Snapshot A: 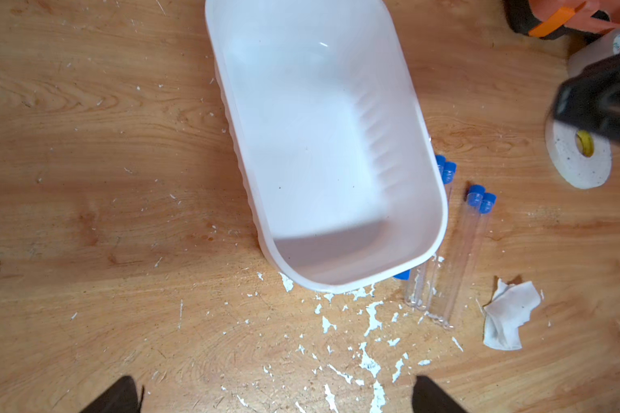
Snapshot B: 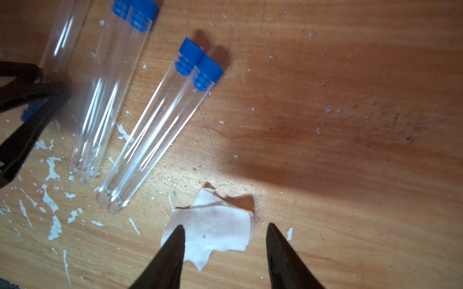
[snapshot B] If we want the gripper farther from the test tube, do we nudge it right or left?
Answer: right
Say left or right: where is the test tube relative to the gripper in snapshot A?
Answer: right
